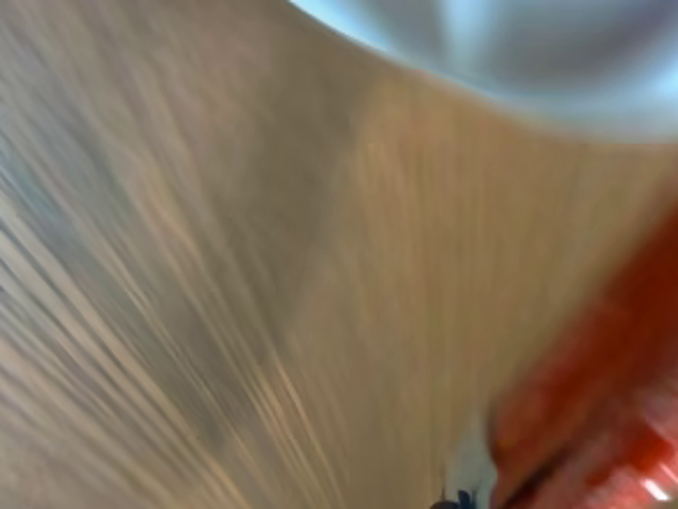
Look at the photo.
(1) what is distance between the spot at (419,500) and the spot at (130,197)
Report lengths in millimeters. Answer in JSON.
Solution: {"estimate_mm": 289}
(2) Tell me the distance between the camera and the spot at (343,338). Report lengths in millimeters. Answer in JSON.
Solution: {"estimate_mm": 200}
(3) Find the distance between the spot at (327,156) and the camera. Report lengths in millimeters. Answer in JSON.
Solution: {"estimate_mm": 146}
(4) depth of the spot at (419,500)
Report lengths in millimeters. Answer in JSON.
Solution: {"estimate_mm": 370}
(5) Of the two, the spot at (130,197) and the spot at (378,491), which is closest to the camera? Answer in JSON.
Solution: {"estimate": "spot at (130,197)"}
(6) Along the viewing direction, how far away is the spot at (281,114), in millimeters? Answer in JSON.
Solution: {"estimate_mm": 131}
